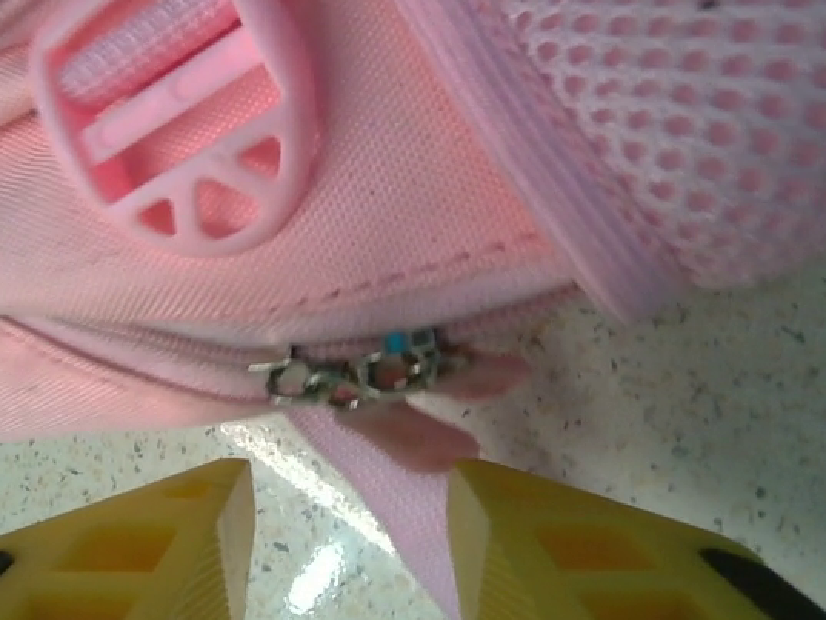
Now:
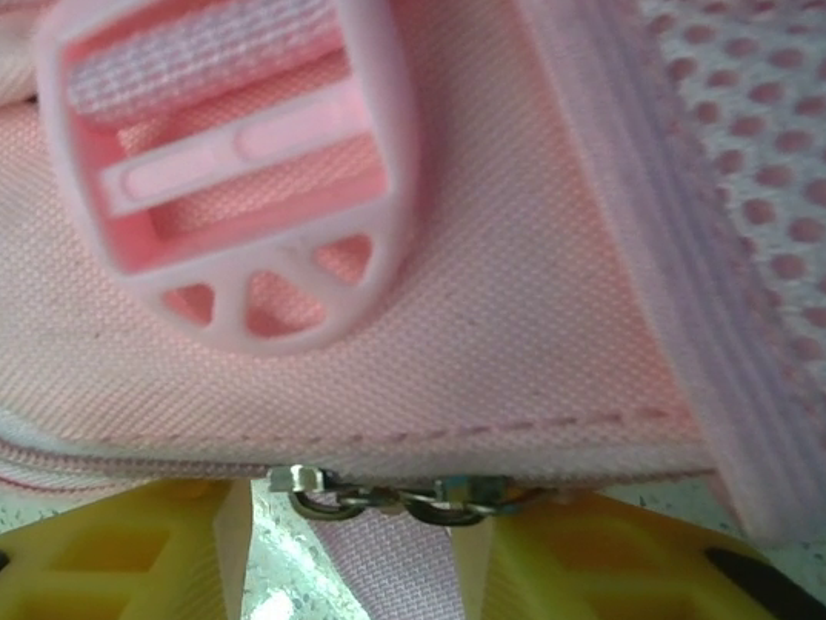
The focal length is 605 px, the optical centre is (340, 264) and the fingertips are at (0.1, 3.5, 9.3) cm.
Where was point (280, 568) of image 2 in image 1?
[321, 525]
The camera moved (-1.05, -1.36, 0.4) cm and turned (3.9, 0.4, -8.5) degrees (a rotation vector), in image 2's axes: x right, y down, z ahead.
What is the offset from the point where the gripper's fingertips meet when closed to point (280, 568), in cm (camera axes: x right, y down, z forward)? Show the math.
Same point in image 1: (321, 525)
Lens distortion: small
Corrected for the turn = (321, 525) rotated by (-3.9, -0.4, 8.5) degrees = (273, 569)
Parallax in x = 273 - 280 = -7 px, too small to triangulate
Depth ≈ 18.3 cm
Right of the camera = (x - centre x) * depth / focal length = (280 - 340) * 18.3 / 605 = -1.8 cm
Down from the camera = (y - centre y) * depth / focal length = (568 - 264) * 18.3 / 605 = 9.2 cm
From the fingertips = (right, down, depth) - fingertips = (-1.8, 9.2, 18.3) - (0.1, 3.5, 9.3) = (-1.9, 5.7, 9.0) cm
Is that point where the fingertips would close? no
